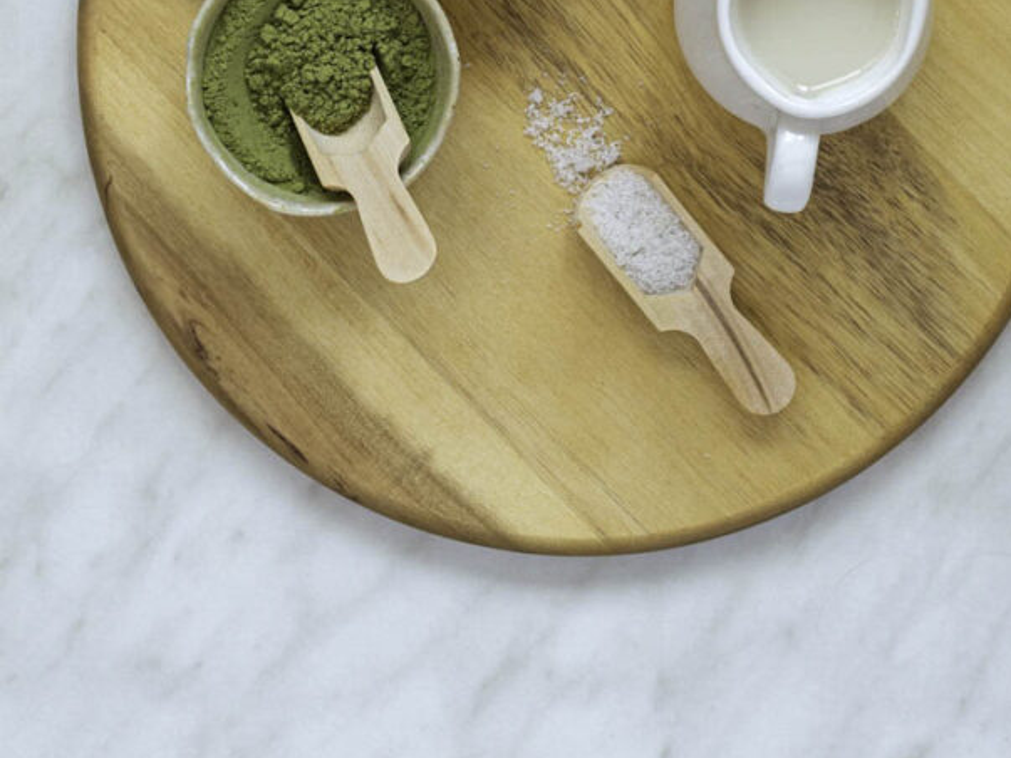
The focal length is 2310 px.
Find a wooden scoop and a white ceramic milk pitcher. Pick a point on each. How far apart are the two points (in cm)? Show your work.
Wooden scoop: pixel (705, 311), depth ≈ 69.3 cm
White ceramic milk pitcher: pixel (743, 64), depth ≈ 64.9 cm
Difference across the image ≈ 7.5 cm
Depth difference = 69.3 - 64.9 = 4.4 cm
Straight-line distance = √(difference across the image² + depth difference²) = √(7.5² + 4.4²) = 8.7 cm
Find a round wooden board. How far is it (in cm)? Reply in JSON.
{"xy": [518, 284], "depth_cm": 69.9}
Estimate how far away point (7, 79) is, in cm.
74.0
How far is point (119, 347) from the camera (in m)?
0.746
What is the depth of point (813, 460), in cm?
70.7
